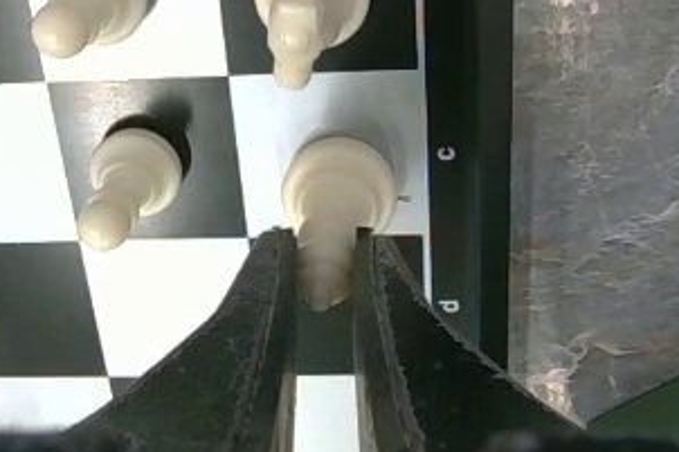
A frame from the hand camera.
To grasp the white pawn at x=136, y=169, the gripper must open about 0.013 meters.
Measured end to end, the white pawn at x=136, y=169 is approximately 0.019 meters.
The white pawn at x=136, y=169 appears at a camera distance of 0.161 meters.
